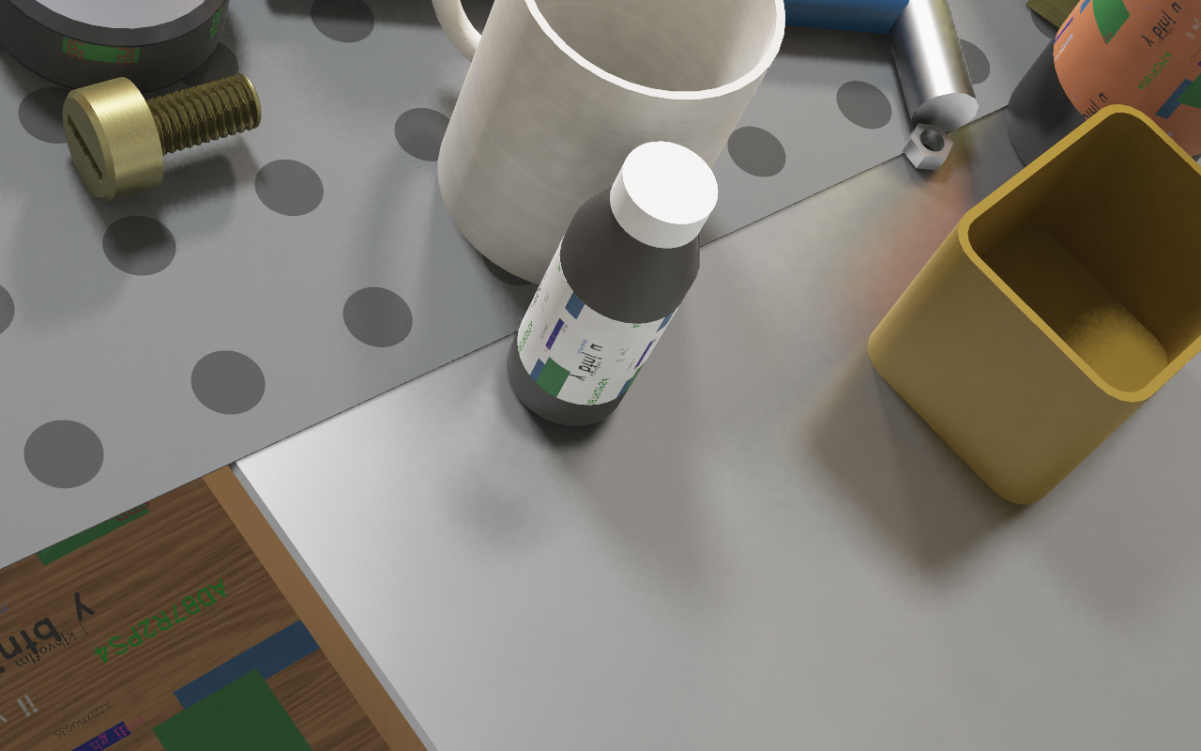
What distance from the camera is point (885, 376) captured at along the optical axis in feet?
2.347

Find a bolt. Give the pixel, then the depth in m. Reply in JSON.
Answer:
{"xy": [144, 131], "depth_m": 0.633}

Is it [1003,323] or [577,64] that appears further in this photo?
[1003,323]

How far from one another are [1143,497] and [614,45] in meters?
0.256

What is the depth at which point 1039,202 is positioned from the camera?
757mm

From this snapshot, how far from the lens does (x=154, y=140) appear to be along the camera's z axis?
63.5cm

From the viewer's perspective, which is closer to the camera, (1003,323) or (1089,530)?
(1003,323)

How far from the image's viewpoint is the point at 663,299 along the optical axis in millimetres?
603

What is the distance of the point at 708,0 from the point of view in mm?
674

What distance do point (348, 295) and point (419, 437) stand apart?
0.058 metres

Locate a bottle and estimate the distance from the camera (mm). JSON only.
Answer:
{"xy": [613, 286], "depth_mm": 598}

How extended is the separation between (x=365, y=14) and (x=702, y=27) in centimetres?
13.3

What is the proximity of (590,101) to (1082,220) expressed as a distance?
0.795 ft

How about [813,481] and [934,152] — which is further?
[934,152]

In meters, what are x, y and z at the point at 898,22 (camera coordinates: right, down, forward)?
(0.120, -0.142, 0.786)

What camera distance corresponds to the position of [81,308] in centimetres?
63.4

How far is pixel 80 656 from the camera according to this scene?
47.73 inches

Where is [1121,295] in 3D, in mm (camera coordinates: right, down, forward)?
(203, -31, 763)

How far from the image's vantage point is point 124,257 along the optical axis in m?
0.648
